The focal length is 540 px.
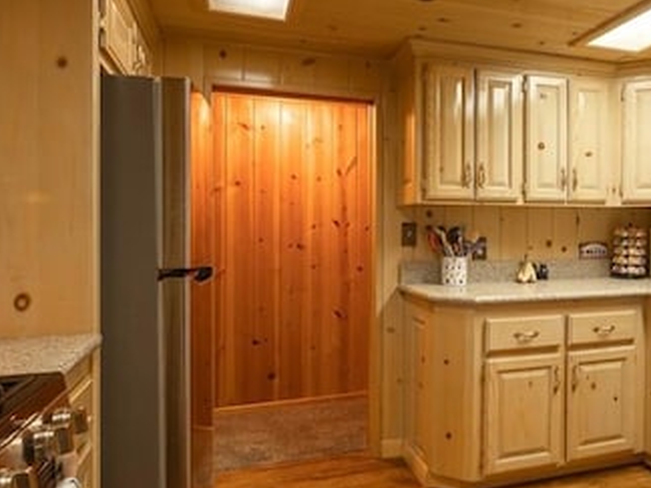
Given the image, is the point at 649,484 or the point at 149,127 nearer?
the point at 149,127

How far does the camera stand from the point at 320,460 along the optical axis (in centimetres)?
291

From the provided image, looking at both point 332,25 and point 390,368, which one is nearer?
point 332,25

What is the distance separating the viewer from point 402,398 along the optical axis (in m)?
2.90

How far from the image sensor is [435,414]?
249cm

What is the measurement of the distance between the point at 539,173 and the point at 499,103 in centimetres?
43

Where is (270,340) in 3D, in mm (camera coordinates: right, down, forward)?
(-344, 667, 3869)

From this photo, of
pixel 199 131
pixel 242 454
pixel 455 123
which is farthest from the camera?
pixel 242 454

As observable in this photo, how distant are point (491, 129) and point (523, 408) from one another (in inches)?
53.9

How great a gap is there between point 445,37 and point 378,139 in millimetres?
623

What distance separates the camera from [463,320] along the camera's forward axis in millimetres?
2346

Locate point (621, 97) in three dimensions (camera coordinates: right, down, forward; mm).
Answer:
(1662, -821, 2752)

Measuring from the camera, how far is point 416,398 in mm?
2735

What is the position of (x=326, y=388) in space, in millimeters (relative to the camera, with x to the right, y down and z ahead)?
(44, 1040, 3948)

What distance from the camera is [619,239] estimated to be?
2925 mm

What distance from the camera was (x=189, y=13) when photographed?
2411mm

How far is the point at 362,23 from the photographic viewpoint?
2.40 meters

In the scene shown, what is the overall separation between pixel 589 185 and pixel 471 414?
1398 millimetres

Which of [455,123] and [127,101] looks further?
[455,123]

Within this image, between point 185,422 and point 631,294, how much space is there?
6.67ft

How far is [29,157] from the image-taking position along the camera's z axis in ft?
5.45

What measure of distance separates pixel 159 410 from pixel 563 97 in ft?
7.85

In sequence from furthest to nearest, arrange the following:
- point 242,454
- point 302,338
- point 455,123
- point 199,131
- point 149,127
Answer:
point 302,338, point 242,454, point 455,123, point 199,131, point 149,127
